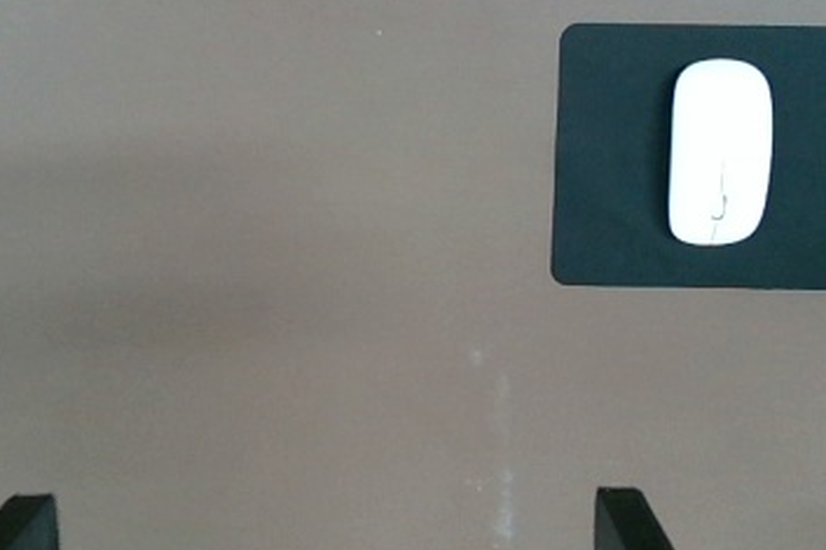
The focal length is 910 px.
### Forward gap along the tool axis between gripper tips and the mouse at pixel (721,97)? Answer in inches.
Approximately 14.6 inches.

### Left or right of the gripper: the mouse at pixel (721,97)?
Right, I think.

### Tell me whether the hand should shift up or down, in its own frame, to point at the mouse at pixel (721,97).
Move the gripper up.

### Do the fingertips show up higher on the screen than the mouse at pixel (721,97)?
No.

